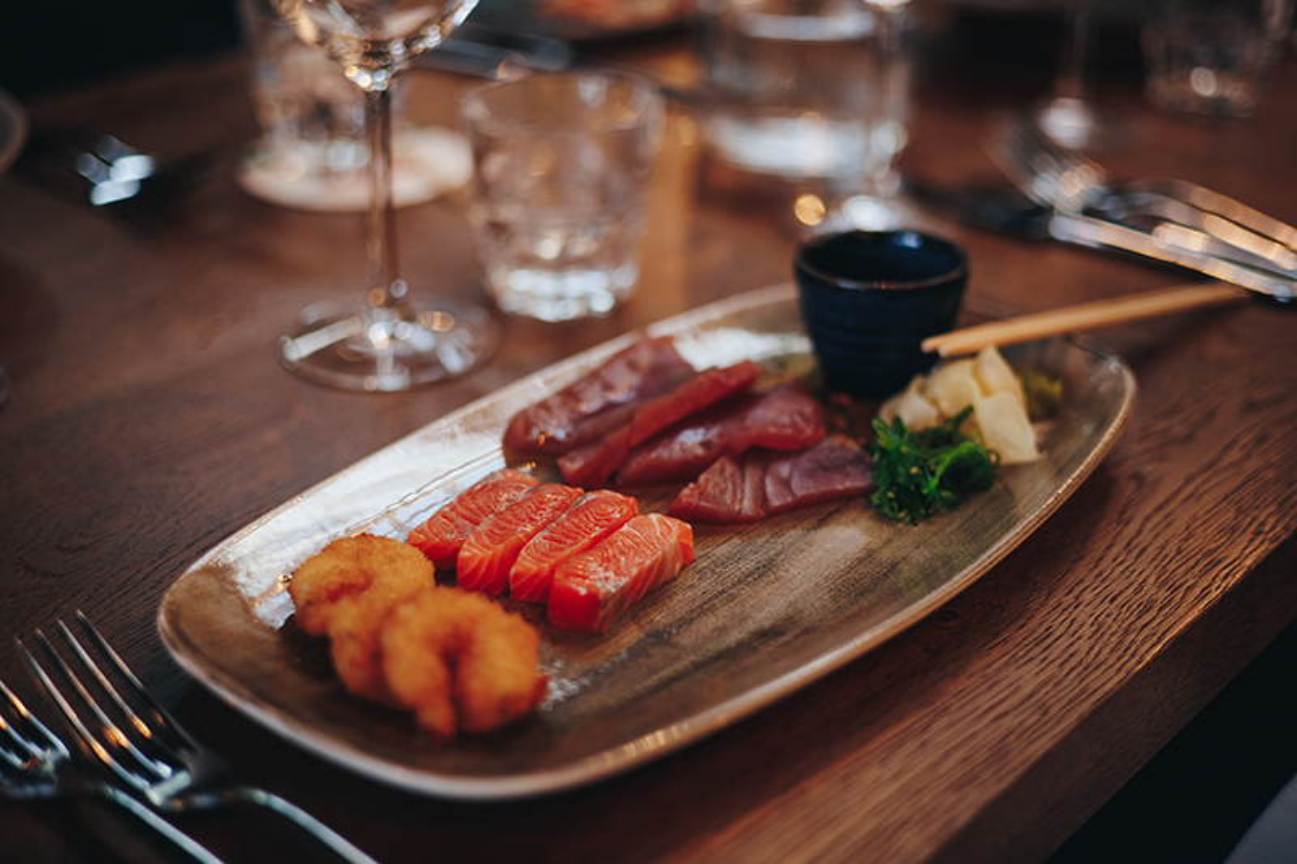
[INFO] true width of the small dipping bowl located at 877,305: 6.1 cm.
[INFO] real length of the red tuna piece located at 727,435: 6.9 cm.
[INFO] depth reading for the speckled glaze plate located at 670,634: 41.2 cm.
[INFO] the red tuna piece located at 727,435 depth value: 48.7 cm.
[INFO] depth to the pair of chopsticks: 54.2 cm.
